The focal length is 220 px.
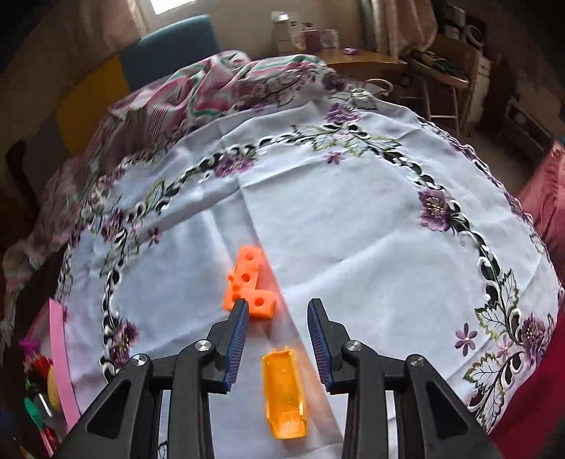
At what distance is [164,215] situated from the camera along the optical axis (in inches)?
10.40

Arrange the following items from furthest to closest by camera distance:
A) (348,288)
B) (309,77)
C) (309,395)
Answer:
(309,77)
(348,288)
(309,395)

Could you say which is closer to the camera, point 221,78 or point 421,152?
point 421,152

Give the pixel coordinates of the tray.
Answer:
[61, 357]

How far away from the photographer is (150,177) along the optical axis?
1.094 ft

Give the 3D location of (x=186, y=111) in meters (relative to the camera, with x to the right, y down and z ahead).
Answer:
(-0.191, -0.282, 0.360)

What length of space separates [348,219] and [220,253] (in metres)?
0.137

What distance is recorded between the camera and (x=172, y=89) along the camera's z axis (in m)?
0.363

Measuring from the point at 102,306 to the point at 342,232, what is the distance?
314 millimetres

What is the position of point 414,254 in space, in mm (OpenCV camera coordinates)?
(132, 8, 180)

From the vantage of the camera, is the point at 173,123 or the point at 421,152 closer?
the point at 421,152

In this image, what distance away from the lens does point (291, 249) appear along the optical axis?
8.22 inches

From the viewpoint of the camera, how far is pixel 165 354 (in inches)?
6.80

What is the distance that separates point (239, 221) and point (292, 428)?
0.206m

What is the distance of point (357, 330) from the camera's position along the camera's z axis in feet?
0.517

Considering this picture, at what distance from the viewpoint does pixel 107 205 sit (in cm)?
32.7

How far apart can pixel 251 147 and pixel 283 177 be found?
9.6 cm

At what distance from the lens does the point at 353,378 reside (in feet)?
0.204
